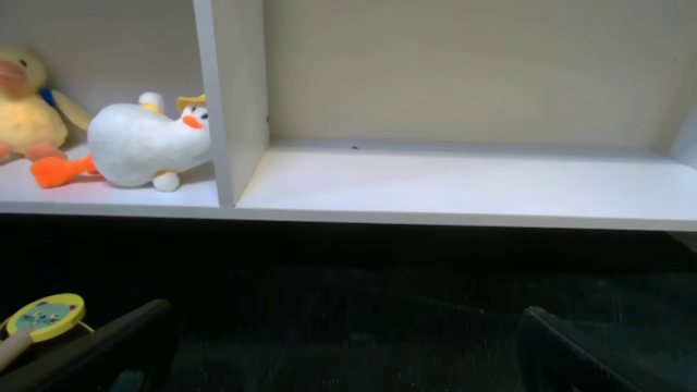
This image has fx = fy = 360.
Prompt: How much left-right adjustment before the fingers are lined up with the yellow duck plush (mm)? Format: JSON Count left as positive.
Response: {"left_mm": 341}

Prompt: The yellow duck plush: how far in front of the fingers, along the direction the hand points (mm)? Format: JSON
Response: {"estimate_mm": 291}

